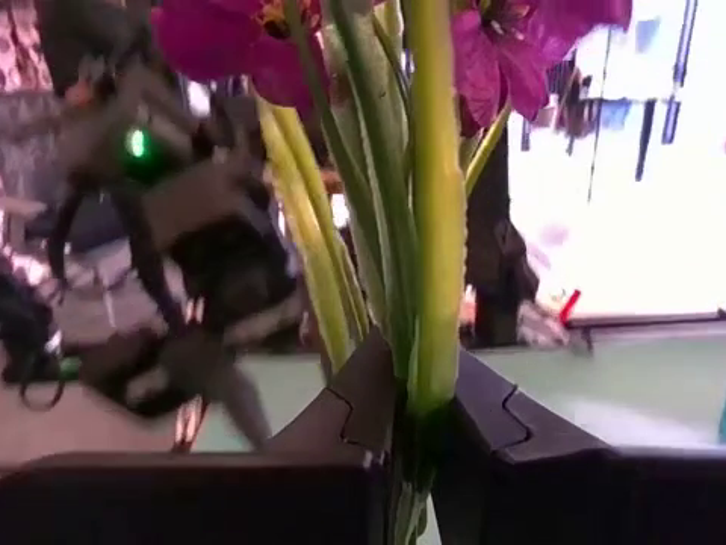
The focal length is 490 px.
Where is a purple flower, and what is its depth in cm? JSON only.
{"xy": [223, 37], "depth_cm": 9.3}
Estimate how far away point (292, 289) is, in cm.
26.4
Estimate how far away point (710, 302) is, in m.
0.70
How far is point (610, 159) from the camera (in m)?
4.11
